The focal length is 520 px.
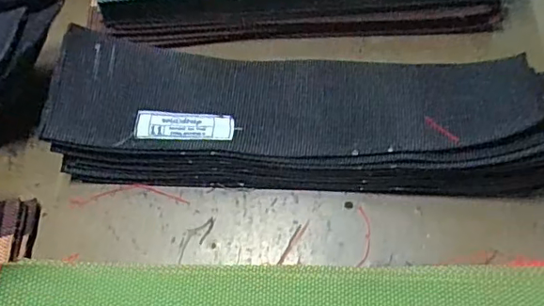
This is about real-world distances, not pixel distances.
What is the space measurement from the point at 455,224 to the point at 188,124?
173 mm

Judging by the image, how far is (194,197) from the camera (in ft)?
1.096

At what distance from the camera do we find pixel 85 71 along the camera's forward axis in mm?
340

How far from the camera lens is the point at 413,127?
309mm

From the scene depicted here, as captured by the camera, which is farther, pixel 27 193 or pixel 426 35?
pixel 426 35

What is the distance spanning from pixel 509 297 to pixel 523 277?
1.3 centimetres

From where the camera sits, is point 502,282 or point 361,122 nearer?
point 502,282

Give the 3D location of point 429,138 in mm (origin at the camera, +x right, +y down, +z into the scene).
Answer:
(92, -8, 301)

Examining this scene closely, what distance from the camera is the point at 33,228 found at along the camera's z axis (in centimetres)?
33.0

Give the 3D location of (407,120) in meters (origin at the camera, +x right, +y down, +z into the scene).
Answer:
(0.082, -0.019, 0.313)

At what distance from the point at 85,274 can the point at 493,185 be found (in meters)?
0.228

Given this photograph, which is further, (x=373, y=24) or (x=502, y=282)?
(x=373, y=24)

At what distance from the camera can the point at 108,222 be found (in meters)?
0.328

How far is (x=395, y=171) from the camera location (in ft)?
1.002

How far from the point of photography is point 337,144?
0.314 m

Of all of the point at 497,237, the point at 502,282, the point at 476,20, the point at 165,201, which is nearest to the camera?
the point at 502,282

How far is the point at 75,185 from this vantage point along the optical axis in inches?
13.62

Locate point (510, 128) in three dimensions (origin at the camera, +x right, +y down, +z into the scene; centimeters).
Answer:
(13.3, -1.4, 28.7)

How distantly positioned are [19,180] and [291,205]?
181mm

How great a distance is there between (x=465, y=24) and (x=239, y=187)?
0.201m

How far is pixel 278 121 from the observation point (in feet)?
1.078

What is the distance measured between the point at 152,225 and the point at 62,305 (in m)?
0.081

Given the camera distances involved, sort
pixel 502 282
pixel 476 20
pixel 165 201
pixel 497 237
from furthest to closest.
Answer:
pixel 476 20
pixel 165 201
pixel 497 237
pixel 502 282
